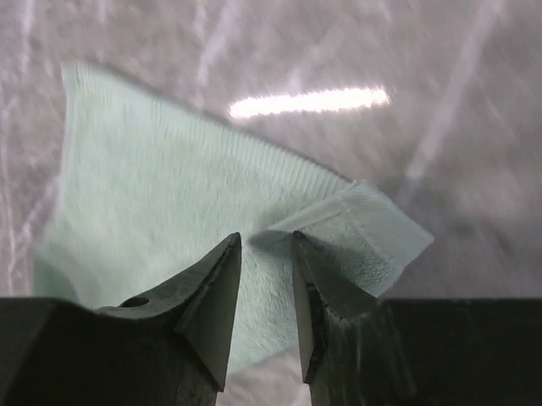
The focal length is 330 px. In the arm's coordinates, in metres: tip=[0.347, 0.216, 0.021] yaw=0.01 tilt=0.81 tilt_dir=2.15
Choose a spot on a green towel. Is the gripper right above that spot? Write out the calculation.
Green towel: pixel (161, 181)
Spot straight below the gripper: (281, 234)
Offset right in the image ≈ -0.076 m
Offset up in the image ≈ 0.021 m
Image right, in the arm's axes = (cos(yaw), sin(yaw)) = (cos(0.01), sin(0.01)) = (1.000, 0.010)
Image up, in the arm's axes = (-sin(yaw), cos(yaw)) = (-0.010, 1.000)
Move = offset right * image right + offset up * image up = -0.076 * (1.000, 0.010) + 0.021 * (-0.010, 1.000) = (-0.076, 0.020) m
New position = tip + move = (0.347, 0.216) + (-0.076, 0.020) = (0.271, 0.236) m
Length of the move = sqrt((-0.076)^2 + 0.020^2) = 0.079 m
Lined up (within 0.02 m)? 0.079 >= 0.02, so no
